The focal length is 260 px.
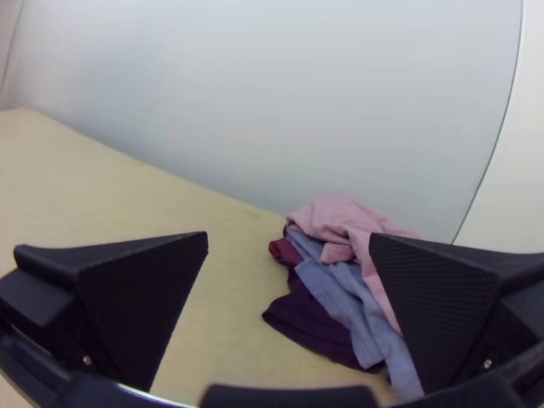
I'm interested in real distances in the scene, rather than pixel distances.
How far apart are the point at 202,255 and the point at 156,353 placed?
0.046m

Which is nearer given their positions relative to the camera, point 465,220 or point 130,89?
point 130,89

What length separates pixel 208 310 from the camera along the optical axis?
0.275m

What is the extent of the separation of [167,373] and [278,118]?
532 millimetres

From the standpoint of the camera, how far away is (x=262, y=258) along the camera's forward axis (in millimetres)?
410

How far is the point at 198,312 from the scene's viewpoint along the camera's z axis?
0.267m

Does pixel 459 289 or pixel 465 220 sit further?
pixel 465 220

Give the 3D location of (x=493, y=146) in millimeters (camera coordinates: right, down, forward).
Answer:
(644, -147, 537)

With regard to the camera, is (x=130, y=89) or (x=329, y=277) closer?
(x=329, y=277)

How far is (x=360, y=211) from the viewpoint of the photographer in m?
0.391

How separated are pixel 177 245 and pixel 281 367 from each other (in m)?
0.219

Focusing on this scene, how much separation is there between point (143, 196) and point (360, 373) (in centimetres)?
44.4

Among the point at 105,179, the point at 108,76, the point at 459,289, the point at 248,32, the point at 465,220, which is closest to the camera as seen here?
the point at 459,289

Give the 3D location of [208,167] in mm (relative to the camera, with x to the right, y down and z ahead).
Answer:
(-155, -87, 620)

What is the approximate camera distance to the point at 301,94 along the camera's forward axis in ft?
1.789

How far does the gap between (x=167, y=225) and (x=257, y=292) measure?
0.179 meters

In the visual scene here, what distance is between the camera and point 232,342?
0.245 meters

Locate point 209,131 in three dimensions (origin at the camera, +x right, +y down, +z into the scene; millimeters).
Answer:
(-150, -169, 590)

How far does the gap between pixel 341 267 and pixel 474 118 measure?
59.0cm

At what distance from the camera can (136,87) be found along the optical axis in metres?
0.559

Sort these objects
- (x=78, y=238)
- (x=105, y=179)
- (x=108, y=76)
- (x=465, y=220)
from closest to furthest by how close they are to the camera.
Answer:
(x=78, y=238)
(x=105, y=179)
(x=108, y=76)
(x=465, y=220)

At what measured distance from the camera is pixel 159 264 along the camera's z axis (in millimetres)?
73

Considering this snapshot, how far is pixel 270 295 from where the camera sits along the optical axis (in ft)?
1.097
